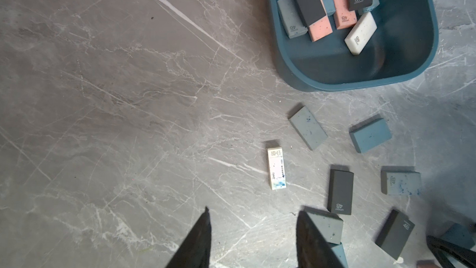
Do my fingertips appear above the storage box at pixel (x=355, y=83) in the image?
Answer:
No.
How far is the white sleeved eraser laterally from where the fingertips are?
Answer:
0.024 meters to the right.
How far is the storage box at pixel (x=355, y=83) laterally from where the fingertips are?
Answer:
0.091 meters to the right.
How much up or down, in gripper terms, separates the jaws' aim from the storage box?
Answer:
0.027 meters up.
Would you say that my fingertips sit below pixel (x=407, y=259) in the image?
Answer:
No.
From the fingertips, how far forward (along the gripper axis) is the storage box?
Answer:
0.109 meters.
